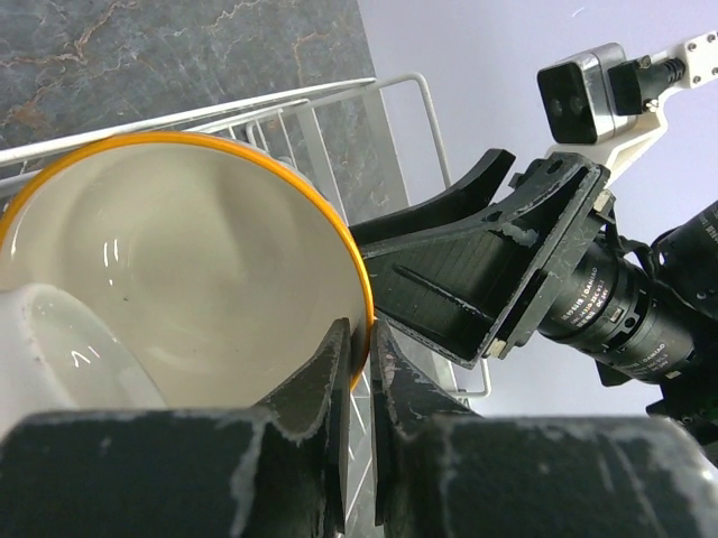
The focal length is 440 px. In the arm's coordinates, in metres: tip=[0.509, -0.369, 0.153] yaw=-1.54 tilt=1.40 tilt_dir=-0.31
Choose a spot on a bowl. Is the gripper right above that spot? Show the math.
Bowl: pixel (213, 260)
Spot straight below the gripper: (277, 332)
Offset right in the picture ≈ -0.021 m
Offset up in the picture ≈ 0.025 m
Picture right, in the arm's axes = (cos(yaw), sin(yaw)) = (cos(-1.54), sin(-1.54)) = (0.031, -1.000)
Picture up, in the arm's axes = (-sin(yaw), cos(yaw)) = (1.000, 0.031)
Move = offset right * picture right + offset up * picture up = -0.021 * (0.031, -1.000) + 0.025 * (1.000, 0.031) = (0.024, 0.022) m
Target = tip + move = (0.509, -0.369) + (0.024, 0.022) = (0.533, -0.347) m
Length of the move = sqrt(0.024^2 + 0.022^2) = 0.033 m
Lined up (within 0.02 m)? 0.033 >= 0.02, so no
